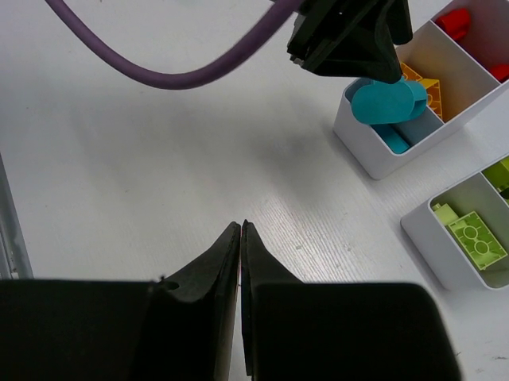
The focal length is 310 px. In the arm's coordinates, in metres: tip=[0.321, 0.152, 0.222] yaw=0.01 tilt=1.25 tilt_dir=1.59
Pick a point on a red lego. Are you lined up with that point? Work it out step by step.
Red lego: at (455, 23)
Spot straight below the gripper: (254, 277)
Gap right in the picture ≈ 0.201 m
Gap up in the picture ≈ 0.233 m
Picture right, in the arm's axes = (cos(yaw), sin(yaw)) = (cos(0.01), sin(0.01)) = (1.000, 0.010)
Picture up, in the arm's axes = (-sin(yaw), cos(yaw)) = (-0.010, 1.000)
Move = gap right × picture right + gap up × picture up = 0.201 × (1.000, 0.010) + 0.233 × (-0.010, 1.000) = (0.199, 0.235) m
New position = tip + move = (0.321, 0.152) + (0.199, 0.235) = (0.520, 0.387) m
Distance to move = √(0.199² + 0.235²) = 0.308 m
Lined up (within 0.02 m)? 0.308 ≥ 0.02, so no
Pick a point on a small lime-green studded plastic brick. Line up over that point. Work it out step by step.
Small lime-green studded plastic brick: at (475, 240)
Spot straight below the gripper: (254, 277)
Gap right in the picture ≈ 0.212 m
Gap up in the picture ≈ 0.028 m
Picture right, in the arm's axes = (cos(yaw), sin(yaw)) = (cos(0.01), sin(0.01)) = (1.000, 0.010)
Picture up, in the arm's axes = (-sin(yaw), cos(yaw)) = (-0.010, 1.000)
Move = gap right × picture right + gap up × picture up = 0.212 × (1.000, 0.010) + 0.028 × (-0.010, 1.000) = (0.212, 0.030) m
New position = tip + move = (0.321, 0.152) + (0.212, 0.030) = (0.533, 0.182) m
Distance to move = √(0.212² + 0.030²) = 0.214 m
Already lined up (within 0.02 m)? 0.214 ≥ 0.02, so no
